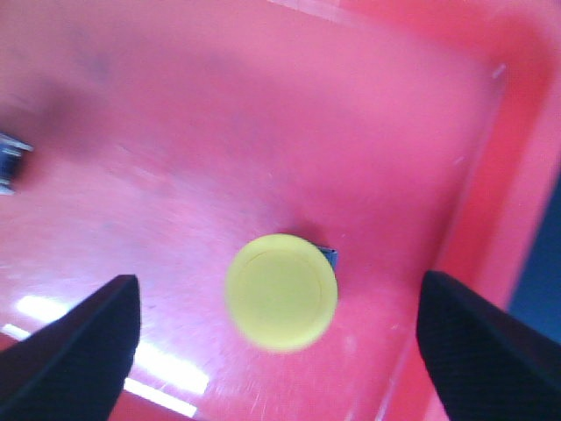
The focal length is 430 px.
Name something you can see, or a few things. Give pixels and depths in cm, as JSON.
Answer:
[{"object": "yellow cap", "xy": [282, 291], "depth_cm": 15.1}]

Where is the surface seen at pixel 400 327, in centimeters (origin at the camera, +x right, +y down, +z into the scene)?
(6.1, 6.6, 22.1)

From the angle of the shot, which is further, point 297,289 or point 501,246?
point 501,246

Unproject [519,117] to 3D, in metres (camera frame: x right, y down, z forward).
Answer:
(0.113, -0.037, 0.205)

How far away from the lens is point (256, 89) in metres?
0.237

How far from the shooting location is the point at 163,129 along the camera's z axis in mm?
240

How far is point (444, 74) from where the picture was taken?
0.226 m

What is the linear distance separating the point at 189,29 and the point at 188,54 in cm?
1.4

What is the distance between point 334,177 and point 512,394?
6.23 inches

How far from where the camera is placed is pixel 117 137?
24.3 cm

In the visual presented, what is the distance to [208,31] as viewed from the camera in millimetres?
242

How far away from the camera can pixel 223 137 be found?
0.775ft

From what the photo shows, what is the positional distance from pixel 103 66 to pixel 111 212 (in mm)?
83

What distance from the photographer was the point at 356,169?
0.227m

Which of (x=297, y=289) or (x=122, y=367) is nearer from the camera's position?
(x=122, y=367)

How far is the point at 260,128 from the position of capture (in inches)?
9.23

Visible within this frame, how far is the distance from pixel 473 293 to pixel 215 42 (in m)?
0.193

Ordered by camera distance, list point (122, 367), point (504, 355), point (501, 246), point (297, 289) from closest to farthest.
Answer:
point (504, 355)
point (122, 367)
point (297, 289)
point (501, 246)
